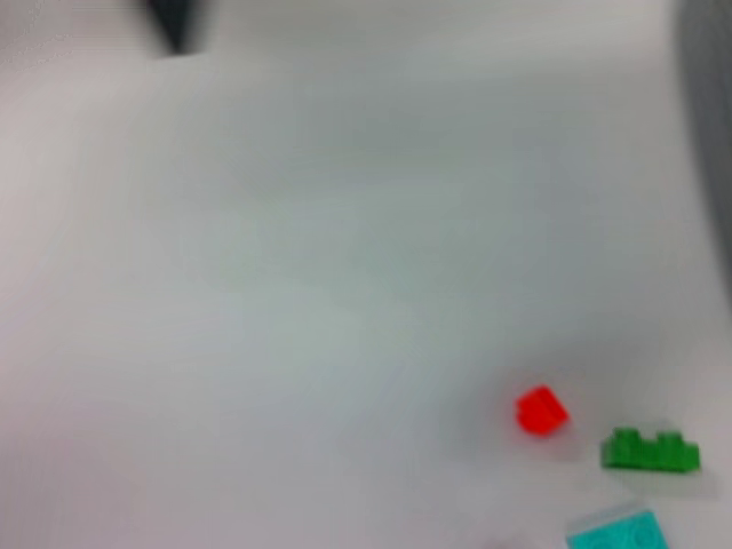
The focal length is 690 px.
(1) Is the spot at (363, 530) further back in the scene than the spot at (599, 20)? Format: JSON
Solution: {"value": false}
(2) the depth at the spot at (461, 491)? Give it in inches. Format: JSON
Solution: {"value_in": 10.6}
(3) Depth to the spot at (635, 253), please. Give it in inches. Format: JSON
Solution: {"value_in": 12.0}
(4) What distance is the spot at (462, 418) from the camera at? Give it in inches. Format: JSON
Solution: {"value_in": 11.0}
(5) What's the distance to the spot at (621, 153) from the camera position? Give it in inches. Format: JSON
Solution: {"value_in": 12.7}
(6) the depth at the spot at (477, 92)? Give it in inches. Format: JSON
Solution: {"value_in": 13.3}
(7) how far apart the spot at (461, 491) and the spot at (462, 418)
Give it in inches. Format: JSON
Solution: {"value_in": 1.1}
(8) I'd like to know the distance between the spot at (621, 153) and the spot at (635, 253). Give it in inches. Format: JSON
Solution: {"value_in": 2.0}
